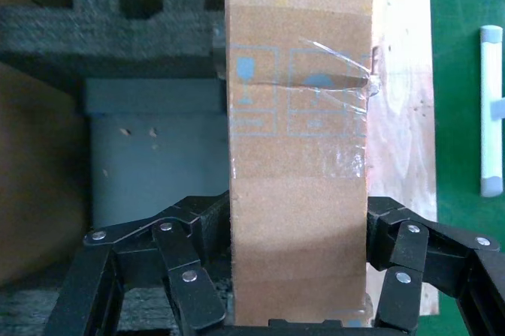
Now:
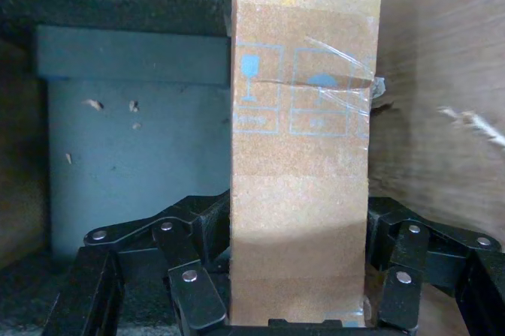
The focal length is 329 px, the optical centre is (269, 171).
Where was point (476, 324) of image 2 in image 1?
on the gripper
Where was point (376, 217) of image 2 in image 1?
on the gripper
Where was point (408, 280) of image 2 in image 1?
on the gripper
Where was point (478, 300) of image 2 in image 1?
on the gripper
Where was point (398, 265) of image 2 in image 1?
on the gripper
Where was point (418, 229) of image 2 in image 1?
on the gripper
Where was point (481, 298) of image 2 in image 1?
on the gripper
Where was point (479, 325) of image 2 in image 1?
on the gripper
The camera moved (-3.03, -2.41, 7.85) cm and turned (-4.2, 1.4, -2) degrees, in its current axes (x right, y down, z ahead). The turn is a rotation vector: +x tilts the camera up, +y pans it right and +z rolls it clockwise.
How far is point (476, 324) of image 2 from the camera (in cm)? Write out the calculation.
In image 1: it moves with the camera, so can't triangulate
Estimated depth ≈ 9.4 cm
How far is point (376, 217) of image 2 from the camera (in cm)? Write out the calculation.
In image 1: it moves with the camera, so can't triangulate
Estimated depth ≈ 12.2 cm
